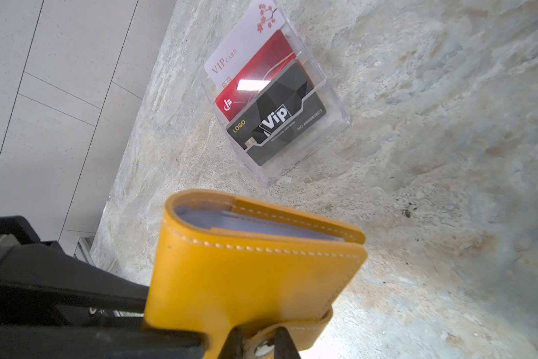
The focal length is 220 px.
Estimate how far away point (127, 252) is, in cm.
41.7
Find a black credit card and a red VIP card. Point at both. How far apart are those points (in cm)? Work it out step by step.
Black credit card: at (260, 132), depth ≈ 22.9 cm
Red VIP card: at (276, 54), depth ≈ 20.3 cm
Gap in the image plane ≈ 5.9 cm
Depth gap = 22.9 - 20.3 = 2.6 cm
Distance = √(gap in the image plane² + depth gap²) = √(5.9² + 2.6²) = 6.4 cm
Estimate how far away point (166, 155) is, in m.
0.389
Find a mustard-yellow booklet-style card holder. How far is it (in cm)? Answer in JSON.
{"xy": [256, 264], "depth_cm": 7.1}
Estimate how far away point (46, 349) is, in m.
0.072
